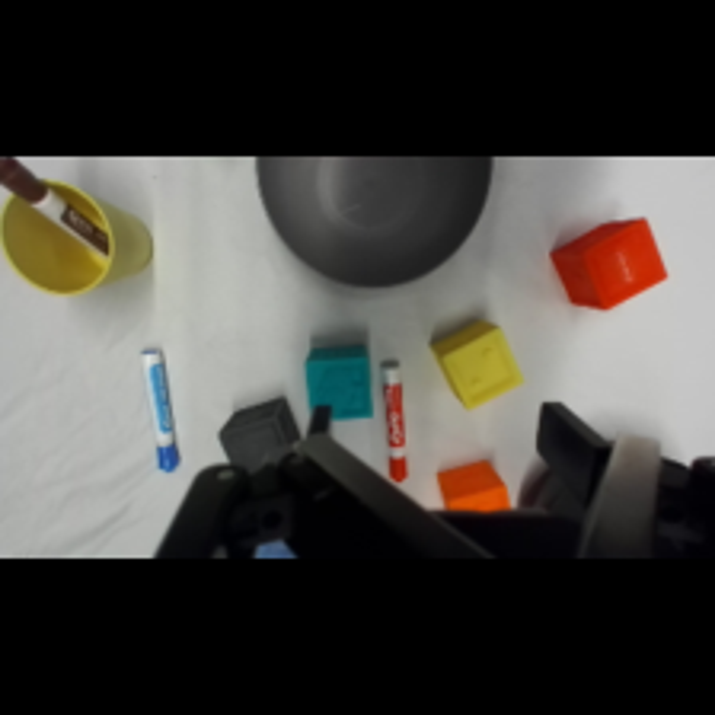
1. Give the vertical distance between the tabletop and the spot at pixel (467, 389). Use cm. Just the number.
4.9
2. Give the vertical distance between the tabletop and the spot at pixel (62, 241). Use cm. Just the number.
3.5
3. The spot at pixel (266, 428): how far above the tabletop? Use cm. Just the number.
5.4
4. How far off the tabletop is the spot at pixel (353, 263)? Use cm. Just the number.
3.2
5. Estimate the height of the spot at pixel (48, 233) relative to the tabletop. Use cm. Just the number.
4.6
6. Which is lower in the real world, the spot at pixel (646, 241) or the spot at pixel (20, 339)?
spot at pixel (20, 339)
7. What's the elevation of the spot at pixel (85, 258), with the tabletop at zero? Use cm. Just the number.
2.1
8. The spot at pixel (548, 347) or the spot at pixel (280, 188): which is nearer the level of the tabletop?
spot at pixel (548, 347)
